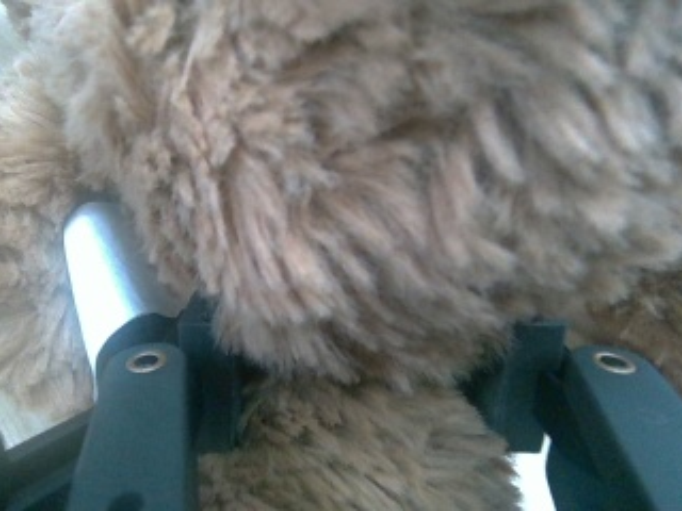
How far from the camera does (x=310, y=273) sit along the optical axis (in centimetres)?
6.9

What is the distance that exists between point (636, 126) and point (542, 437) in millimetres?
51

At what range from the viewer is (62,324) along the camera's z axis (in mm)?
113

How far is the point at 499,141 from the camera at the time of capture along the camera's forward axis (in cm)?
6.7

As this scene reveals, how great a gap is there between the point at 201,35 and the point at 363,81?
26mm

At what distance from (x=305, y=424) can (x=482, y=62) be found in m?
0.061

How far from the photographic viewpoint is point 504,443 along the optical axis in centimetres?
7.9

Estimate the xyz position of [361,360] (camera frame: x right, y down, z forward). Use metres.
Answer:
(0.003, 0.017, 0.076)

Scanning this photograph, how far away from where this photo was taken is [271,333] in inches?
2.84

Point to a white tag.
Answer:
(105, 265)

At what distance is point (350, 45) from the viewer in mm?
66

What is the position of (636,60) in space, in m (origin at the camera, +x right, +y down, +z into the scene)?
(0.040, -0.026, 0.065)

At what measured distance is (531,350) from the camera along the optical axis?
7.5cm

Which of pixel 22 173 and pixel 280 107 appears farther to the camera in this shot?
pixel 22 173

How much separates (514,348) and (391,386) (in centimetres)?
2.1

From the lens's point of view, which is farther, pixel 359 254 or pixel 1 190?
pixel 1 190

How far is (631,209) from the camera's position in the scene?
0.230ft
